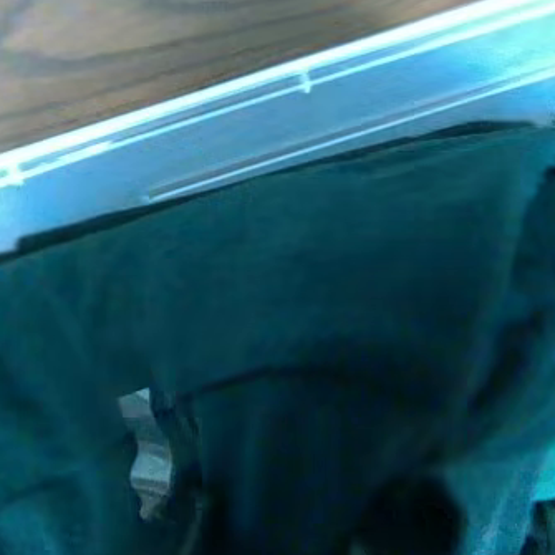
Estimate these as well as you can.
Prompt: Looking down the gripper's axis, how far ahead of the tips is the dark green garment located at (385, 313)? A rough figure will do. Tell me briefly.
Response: About 54 millimetres.

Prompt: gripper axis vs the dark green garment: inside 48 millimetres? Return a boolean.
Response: True

